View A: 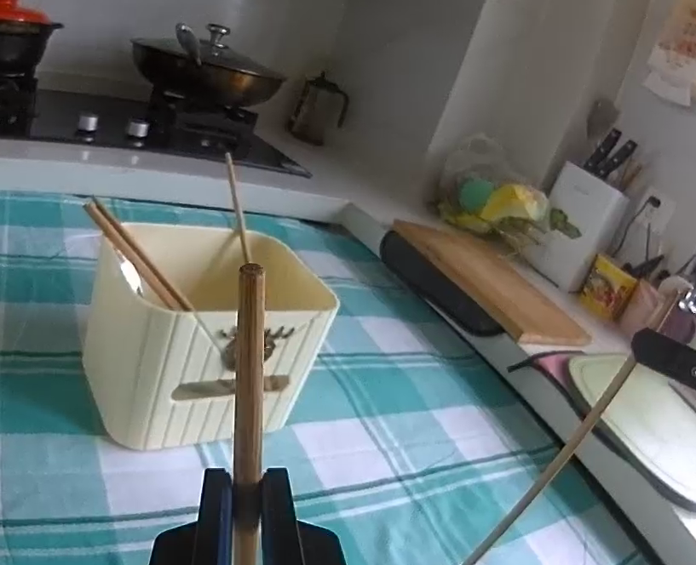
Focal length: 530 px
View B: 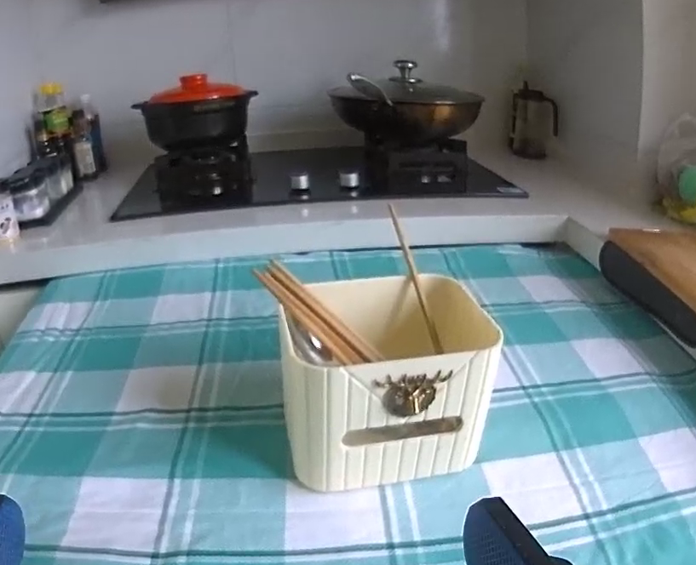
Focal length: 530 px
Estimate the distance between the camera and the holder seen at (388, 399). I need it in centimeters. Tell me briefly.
The holder seen at (388, 399) sits 36.5cm from the camera.

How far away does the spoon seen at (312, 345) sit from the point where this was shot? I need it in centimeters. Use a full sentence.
The spoon seen at (312, 345) lies at roughly 42.7cm from the camera.

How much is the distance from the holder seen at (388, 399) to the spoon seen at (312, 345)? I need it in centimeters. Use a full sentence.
A string stretched from the holder seen at (388, 399) to the spoon seen at (312, 345) would measure 9.1cm.

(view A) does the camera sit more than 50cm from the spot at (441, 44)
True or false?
True

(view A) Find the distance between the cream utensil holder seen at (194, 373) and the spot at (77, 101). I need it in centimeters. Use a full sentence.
The distance separating the cream utensil holder seen at (194, 373) and the spot at (77, 101) is roughly 89.2cm.

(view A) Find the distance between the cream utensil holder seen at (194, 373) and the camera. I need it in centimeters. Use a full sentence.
The distance from the camera to the cream utensil holder seen at (194, 373) is 33.5cm.

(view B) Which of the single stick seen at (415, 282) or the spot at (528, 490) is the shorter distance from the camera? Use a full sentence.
The nearer to the camera, of the single stick seen at (415, 282) and the spot at (528, 490), is the spot at (528, 490).

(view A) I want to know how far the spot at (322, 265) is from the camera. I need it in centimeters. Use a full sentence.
The estimated depth of the spot at (322, 265) from the camera is 78.6cm.

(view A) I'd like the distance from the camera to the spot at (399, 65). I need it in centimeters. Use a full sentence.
The z-distance from the camera to the spot at (399, 65) is 118.6cm.

